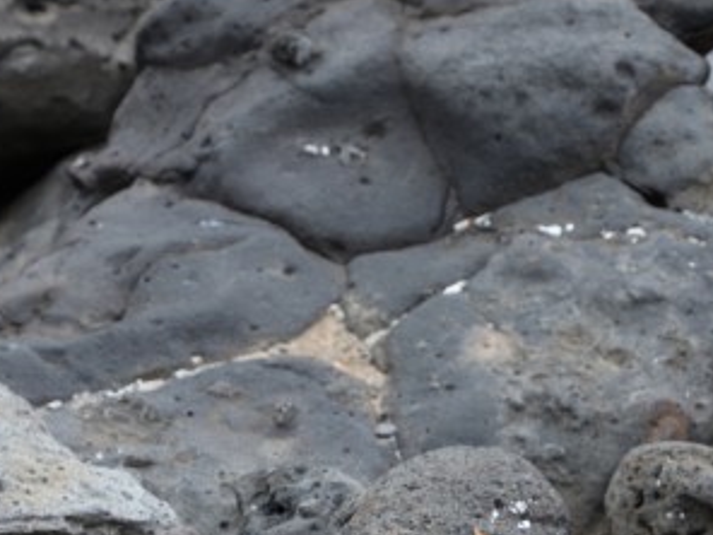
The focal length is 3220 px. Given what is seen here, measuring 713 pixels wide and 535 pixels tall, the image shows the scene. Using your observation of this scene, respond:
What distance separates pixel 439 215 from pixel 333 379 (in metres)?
1.27

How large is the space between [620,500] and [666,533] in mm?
337

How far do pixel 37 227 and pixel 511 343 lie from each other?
3.55m

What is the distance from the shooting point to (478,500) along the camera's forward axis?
38.2 ft

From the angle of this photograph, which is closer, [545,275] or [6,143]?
[545,275]

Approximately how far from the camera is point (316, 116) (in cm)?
1612

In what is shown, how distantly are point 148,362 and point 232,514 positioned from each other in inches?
68.9

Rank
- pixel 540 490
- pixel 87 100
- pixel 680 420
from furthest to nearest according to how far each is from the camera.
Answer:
pixel 87 100, pixel 680 420, pixel 540 490

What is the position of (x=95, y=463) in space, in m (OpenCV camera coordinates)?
(-1.08, 0.81, 13.29)

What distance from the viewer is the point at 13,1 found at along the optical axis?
1889 cm

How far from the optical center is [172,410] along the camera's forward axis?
14.8 meters

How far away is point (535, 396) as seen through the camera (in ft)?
47.8

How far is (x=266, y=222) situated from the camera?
626 inches

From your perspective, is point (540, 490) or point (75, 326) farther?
point (75, 326)

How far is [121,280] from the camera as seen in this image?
51.4ft

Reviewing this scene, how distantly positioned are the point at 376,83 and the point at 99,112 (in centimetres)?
302

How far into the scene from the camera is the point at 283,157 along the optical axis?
16.1 metres

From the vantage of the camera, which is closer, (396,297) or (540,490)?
(540,490)

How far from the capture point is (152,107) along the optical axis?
16837mm

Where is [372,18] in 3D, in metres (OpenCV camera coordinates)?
(0.08, -1.25, 16.24)

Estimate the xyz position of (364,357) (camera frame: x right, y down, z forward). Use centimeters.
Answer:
(4, 42, 1515)

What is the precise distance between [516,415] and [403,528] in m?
3.14

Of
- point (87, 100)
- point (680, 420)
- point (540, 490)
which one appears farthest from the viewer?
point (87, 100)
